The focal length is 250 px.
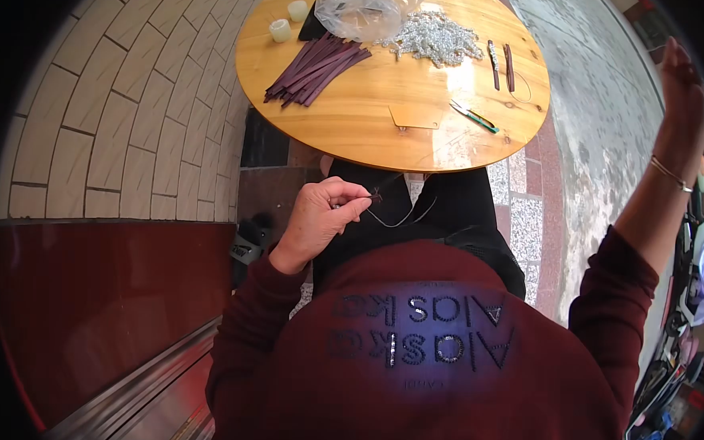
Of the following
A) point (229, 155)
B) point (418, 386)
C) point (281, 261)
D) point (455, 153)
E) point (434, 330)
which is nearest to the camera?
point (418, 386)

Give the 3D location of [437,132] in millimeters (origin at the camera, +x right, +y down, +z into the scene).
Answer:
(147, -156, 392)

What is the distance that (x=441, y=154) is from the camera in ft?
1.277

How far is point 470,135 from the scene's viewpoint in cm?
39.1

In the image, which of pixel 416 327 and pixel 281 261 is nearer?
pixel 416 327

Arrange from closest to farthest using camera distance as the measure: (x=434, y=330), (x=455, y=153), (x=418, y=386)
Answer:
1. (x=418, y=386)
2. (x=434, y=330)
3. (x=455, y=153)

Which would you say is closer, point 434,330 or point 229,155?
point 434,330

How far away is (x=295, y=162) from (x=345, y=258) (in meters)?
0.669

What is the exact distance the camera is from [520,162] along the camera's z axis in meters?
0.898

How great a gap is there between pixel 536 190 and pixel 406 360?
1.117 m

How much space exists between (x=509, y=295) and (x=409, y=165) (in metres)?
0.265

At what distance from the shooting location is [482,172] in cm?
48.0

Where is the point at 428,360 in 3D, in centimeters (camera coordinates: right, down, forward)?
(6.3, 11.6, 17.3)

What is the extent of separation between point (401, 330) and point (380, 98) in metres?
0.375

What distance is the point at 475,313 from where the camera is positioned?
19.0cm

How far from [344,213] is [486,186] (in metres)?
0.362

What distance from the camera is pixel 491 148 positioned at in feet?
1.274

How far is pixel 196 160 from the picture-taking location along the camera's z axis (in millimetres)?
633

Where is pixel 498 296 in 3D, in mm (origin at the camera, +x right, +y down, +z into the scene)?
(140, 70, 196)

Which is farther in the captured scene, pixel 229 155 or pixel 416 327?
pixel 229 155

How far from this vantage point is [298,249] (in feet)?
0.847

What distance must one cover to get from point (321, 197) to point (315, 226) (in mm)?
33

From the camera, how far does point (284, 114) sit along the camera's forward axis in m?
0.403
